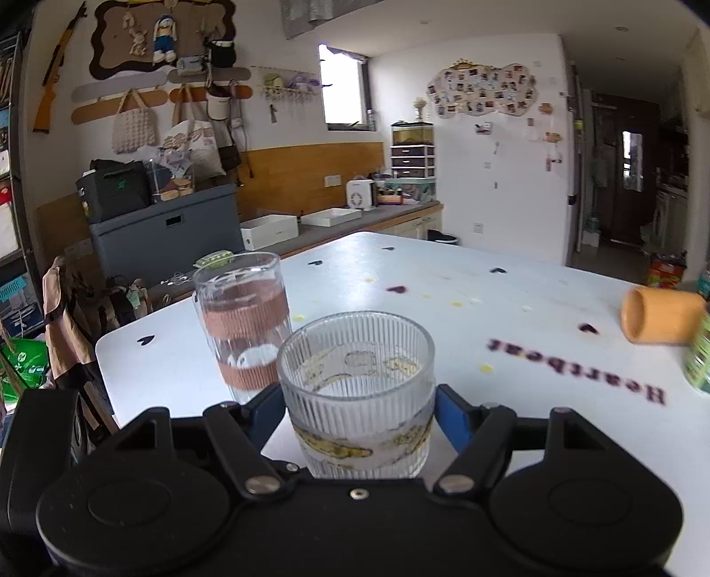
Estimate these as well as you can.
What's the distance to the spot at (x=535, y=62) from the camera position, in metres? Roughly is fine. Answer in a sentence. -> It's about 1.7 meters away.
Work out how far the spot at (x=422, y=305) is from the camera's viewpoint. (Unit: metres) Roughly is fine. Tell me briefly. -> About 0.5 meters.
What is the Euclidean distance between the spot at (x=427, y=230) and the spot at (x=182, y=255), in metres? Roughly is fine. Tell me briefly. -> 1.9 meters
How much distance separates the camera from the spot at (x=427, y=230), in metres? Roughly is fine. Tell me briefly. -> Estimated at 2.7 meters.
